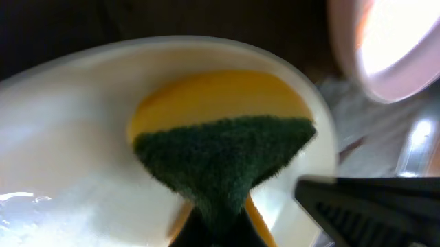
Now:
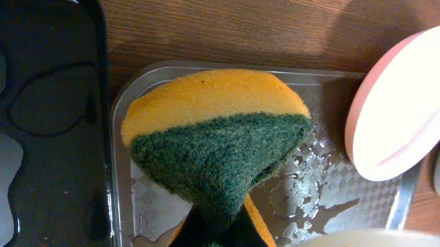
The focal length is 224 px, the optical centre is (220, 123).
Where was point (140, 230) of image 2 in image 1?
out of view
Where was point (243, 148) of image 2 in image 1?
moved
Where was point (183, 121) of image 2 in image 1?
moved
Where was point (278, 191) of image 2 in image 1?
hidden
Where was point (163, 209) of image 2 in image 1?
out of view
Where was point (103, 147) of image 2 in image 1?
out of view
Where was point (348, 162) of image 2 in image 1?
[341, 78]
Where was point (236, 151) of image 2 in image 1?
moved
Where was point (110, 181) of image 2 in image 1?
out of view
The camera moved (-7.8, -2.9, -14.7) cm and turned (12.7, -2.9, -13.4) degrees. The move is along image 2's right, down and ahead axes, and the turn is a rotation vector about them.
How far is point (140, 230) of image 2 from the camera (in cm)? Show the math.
In image 1: out of view, so can't triangulate
Estimated depth ≈ 19.6 cm
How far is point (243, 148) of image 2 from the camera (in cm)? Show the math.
In image 1: it moved, so can't triangulate
Estimated depth ≈ 6.5 cm
